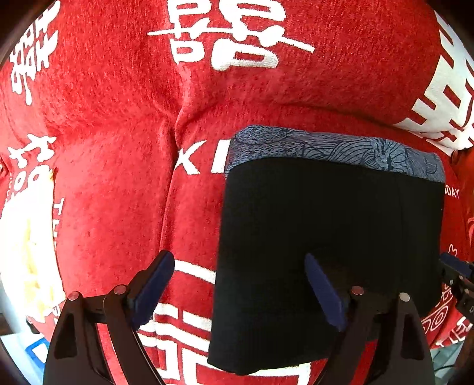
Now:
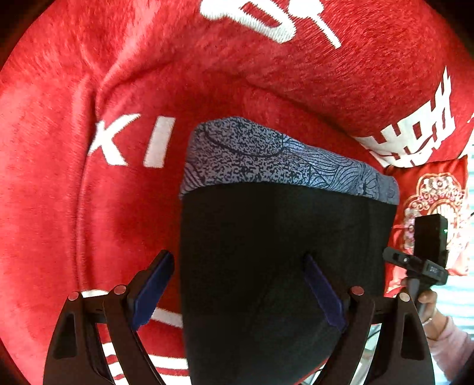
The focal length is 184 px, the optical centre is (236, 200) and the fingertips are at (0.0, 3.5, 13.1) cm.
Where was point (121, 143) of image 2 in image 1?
[195, 160]
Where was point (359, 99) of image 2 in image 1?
[365, 84]
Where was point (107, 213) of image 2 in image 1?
[186, 204]
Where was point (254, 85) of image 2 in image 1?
[283, 103]
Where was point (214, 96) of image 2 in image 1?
[256, 119]
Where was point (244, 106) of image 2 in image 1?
[283, 121]
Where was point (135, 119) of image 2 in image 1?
[203, 144]
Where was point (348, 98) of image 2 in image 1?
[355, 87]
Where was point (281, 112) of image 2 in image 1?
[317, 120]
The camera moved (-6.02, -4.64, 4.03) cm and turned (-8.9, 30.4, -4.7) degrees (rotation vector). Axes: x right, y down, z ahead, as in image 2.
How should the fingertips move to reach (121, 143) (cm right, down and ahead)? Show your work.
Match in image 1: (195, 160)
Lens distortion: too large to triangulate
Estimated depth ≈ 11.9 cm
Right of the camera ≈ -9.1 cm
Down from the camera ≈ -4.5 cm
Offset = (right, down, depth) − fingertips = (-9.1, -4.5, 11.9) − (0.0, 3.5, 13.1) = (-9.1, -8.0, -1.2) cm
Between the fingers? no
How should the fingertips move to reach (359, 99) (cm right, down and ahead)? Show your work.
Match in image 1: (365, 84)
Lens distortion: too large to triangulate
Estimated depth ≈ 16.1 cm
Right of the camera ≈ 15.0 cm
Down from the camera ≈ -12.4 cm
Offset = (right, down, depth) − fingertips = (15.0, -12.4, 16.1) − (0.0, 3.5, 13.1) = (15.0, -15.9, 3.0) cm
Between the fingers? no
